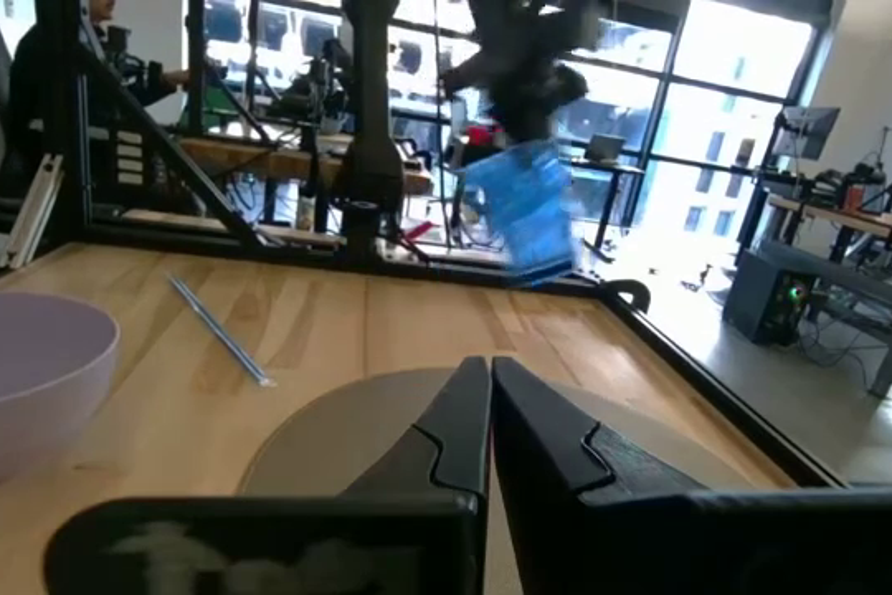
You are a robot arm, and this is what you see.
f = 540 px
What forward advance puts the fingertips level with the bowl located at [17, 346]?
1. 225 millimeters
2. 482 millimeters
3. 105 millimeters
1. 225 millimeters
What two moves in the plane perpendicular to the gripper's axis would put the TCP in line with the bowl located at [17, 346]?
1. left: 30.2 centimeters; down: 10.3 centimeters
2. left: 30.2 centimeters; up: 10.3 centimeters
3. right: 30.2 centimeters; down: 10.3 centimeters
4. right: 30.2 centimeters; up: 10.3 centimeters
1. left: 30.2 centimeters; down: 10.3 centimeters
